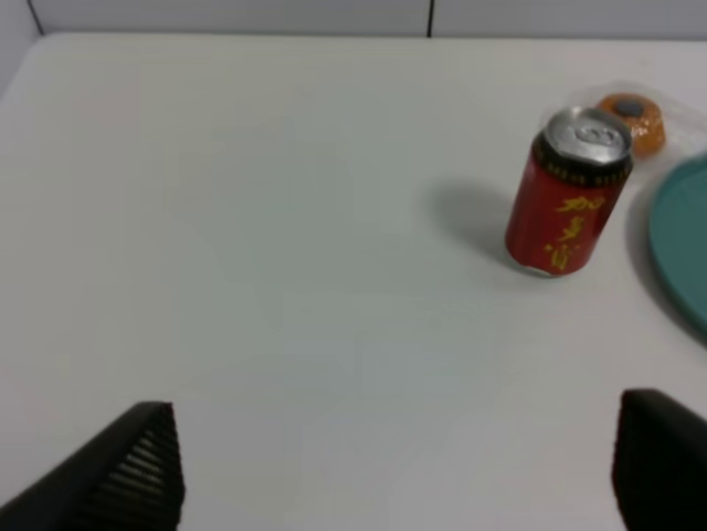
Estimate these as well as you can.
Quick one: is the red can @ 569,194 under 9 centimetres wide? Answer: yes
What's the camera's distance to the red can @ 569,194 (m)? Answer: 0.426 metres
